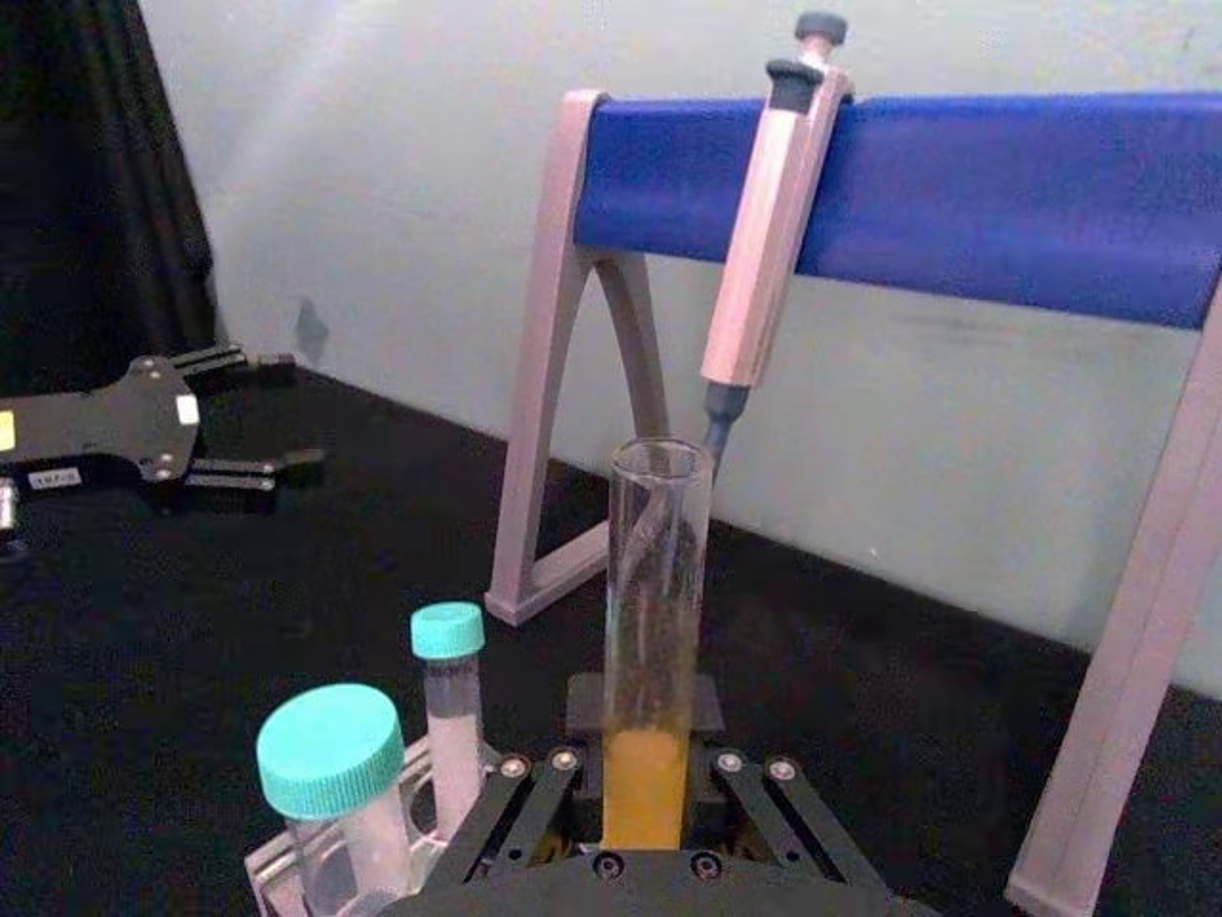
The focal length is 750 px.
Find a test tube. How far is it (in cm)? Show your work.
Position in the image: (646, 535)
Edges: (606, 642), (696, 646)
Apparent size = sqrt((696 - 606)**2 + (646 - 642)**2) = 90 px
Real size ~ 1.5 cm
Depth = focal length * real size / apparent size = 750 * 1.5 / 90 = 12.5 cm
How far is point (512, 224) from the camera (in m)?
0.573
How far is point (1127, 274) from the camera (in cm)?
23.1
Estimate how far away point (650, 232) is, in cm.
34.2
